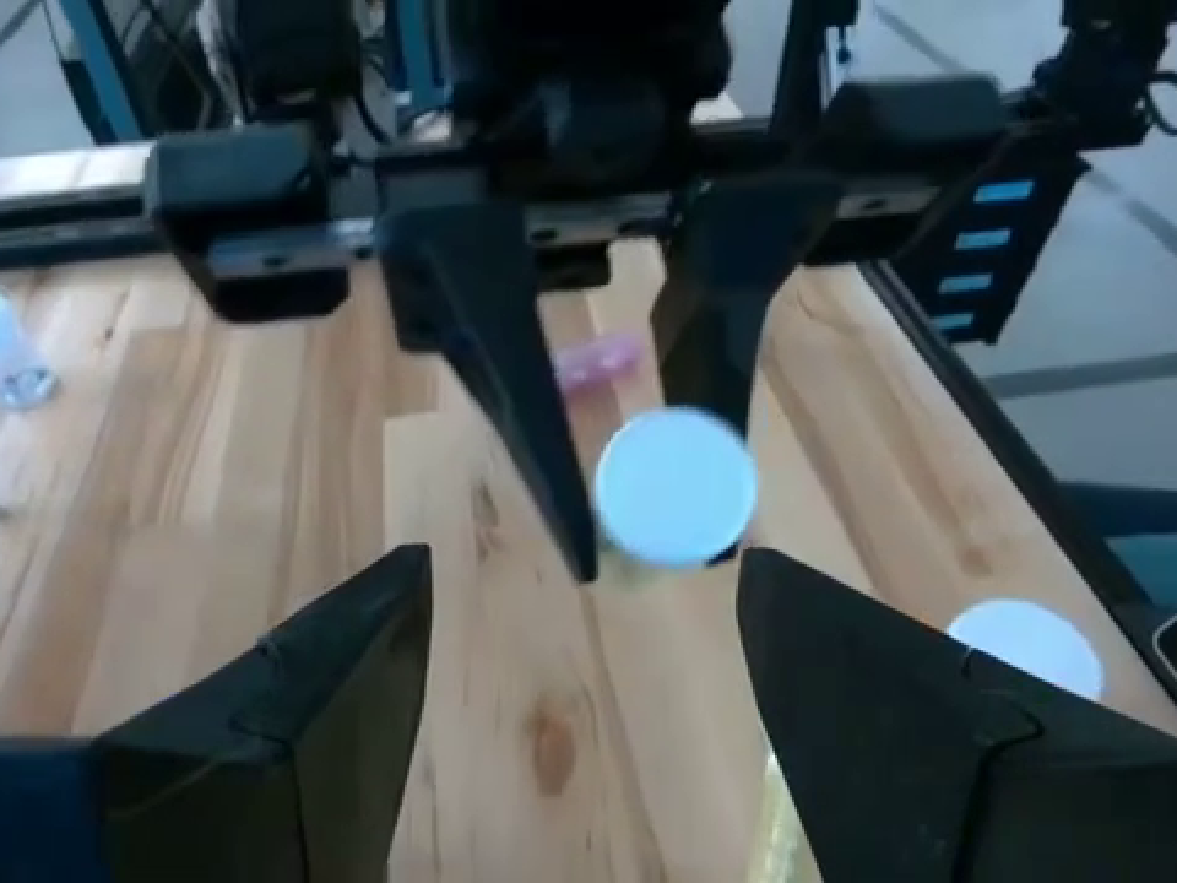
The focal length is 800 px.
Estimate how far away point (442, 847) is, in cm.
28.9
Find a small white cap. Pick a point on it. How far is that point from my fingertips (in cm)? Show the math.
Where the fingertips would meet: at (601, 587), depth ≈ 11.0 cm
Small white cap: at (678, 467), depth ≈ 14.1 cm
Ahead = object depth − fingertip depth = 14.1 − 11.0 = 3.1 cm
Right of the fingertips ≈ 1.6 cm
Down from the fingertips ≈ -1.6 cm
Distance = √(ahead² + right² + down²) = √(3.1² + 1.6² + (-1.6)²) = 3.8 cm
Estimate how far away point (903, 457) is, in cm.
40.7
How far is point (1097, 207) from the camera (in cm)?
208.1
